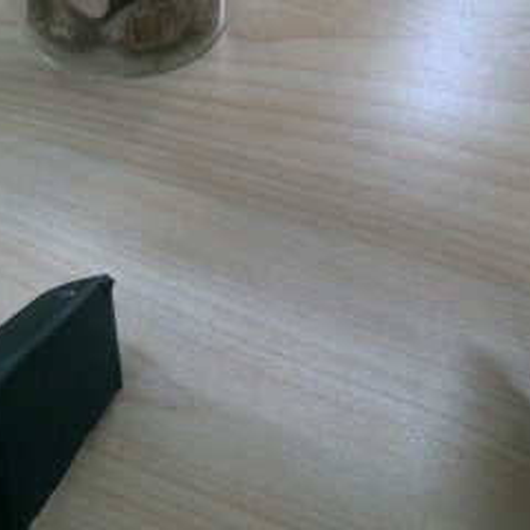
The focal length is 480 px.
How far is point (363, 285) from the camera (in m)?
0.113
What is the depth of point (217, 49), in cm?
15.1
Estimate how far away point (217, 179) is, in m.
0.125
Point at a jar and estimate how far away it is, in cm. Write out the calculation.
Pixel: (100, 38)
Endpoints: (29, 38), (215, 38)
Size in pixels = 215 − 29 = 186 px
Actual size ≈ 5.4 cm
Depth = focal length × actual size / size in pixels = 480 × 5.4 / 186 = 13.9 cm
